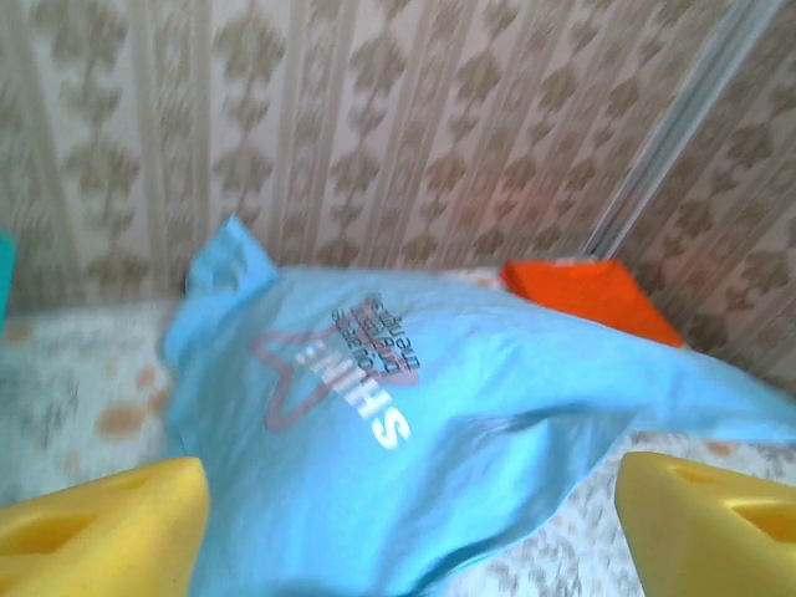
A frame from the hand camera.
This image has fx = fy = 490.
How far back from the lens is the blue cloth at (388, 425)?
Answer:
It's about 40.7 cm away.
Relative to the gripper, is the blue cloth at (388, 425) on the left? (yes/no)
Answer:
yes
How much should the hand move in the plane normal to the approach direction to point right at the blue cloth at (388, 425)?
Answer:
The gripper should go 1.4 cm to the left and 20.1 cm down.
